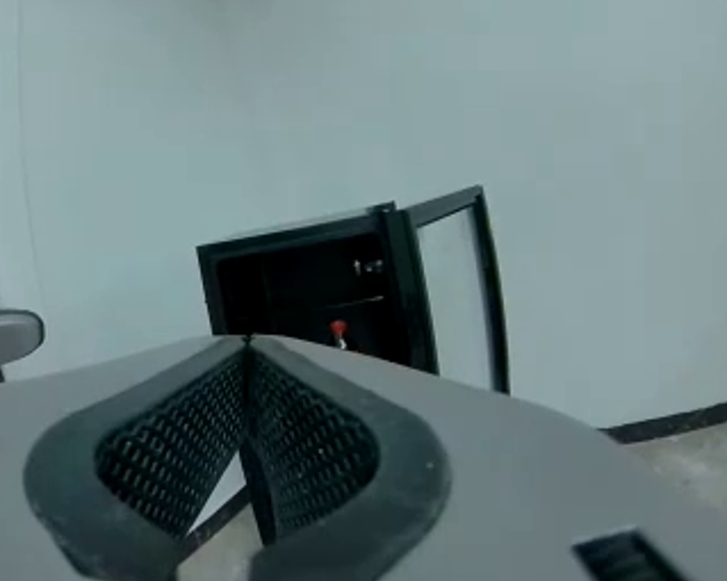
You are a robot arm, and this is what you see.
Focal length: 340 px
Estimate the camera's range to the spot at pixel (137, 290).
I'd estimate 88.9 cm.
Work out which of the spot at pixel (215, 67) and the spot at pixel (39, 272) is closer to the camera.
Looks like the spot at pixel (39, 272).
Estimate, in the real 3D scene, the distance from the spot at pixel (39, 272) to the spot at pixel (247, 121).
roughly 106.6 cm
How far off is the spot at pixel (527, 292) from the spot at pixel (527, 99)?
Best guess: 62.2 cm.
Find the distance between the spot at pixel (137, 290) and the spot at pixel (552, 210).
It comes to 131.2 cm.
